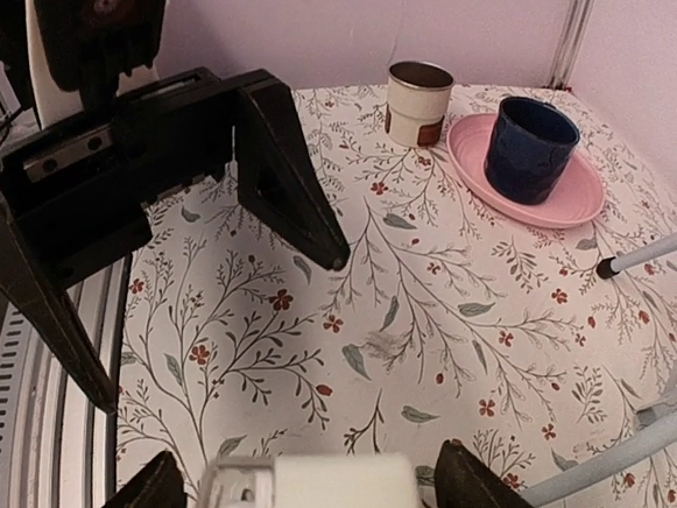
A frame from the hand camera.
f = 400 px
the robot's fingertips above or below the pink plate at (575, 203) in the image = below
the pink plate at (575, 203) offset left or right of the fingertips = right by 0.301m
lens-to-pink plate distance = 0.371m
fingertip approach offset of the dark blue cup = 0.266m
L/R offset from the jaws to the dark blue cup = right by 0.207m
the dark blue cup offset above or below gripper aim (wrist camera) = up by 0.064m
